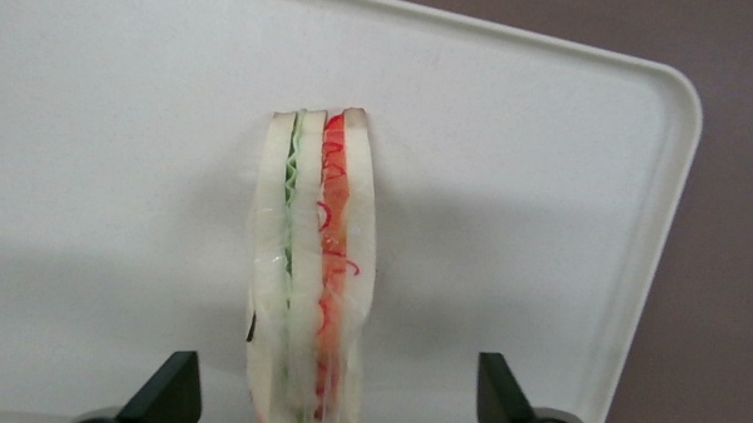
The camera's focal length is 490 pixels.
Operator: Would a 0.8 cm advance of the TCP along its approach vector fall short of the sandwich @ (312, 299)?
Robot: yes
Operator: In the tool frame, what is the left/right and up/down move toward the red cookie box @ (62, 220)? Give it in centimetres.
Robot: no red cookie box visible
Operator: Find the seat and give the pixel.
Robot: no seat in this image
